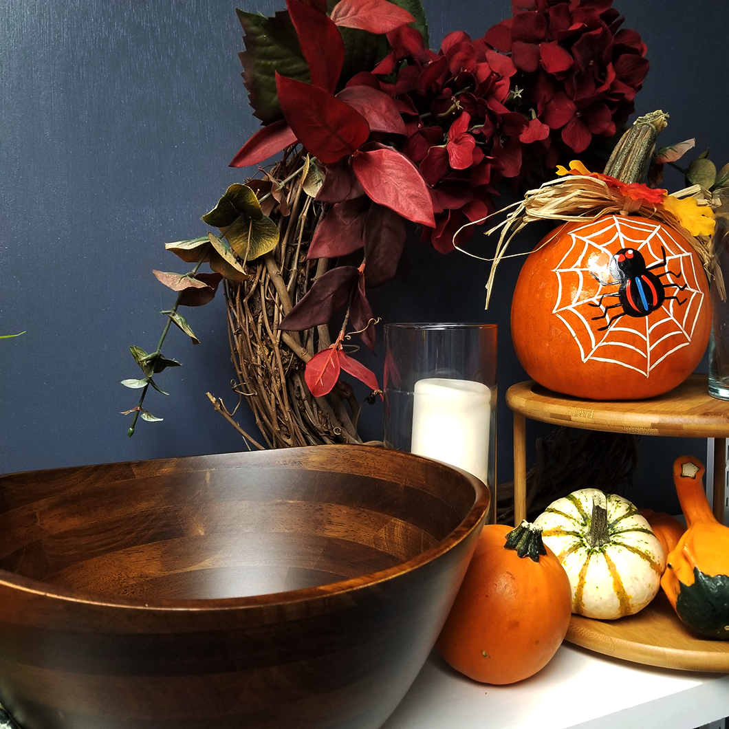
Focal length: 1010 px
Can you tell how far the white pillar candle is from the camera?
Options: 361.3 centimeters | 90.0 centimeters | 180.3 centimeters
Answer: 90.0 centimeters
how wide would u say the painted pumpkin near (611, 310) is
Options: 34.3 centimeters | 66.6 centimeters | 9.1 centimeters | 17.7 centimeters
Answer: 17.7 centimeters
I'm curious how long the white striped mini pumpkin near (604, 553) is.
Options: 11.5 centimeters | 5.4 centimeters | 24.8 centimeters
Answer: 11.5 centimeters
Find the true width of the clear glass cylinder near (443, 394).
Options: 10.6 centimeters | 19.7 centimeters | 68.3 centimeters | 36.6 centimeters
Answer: 10.6 centimeters
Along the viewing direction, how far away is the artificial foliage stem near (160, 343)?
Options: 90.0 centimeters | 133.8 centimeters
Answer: 90.0 centimeters
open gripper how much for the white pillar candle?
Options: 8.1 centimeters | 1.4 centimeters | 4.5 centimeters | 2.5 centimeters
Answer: 8.1 centimeters
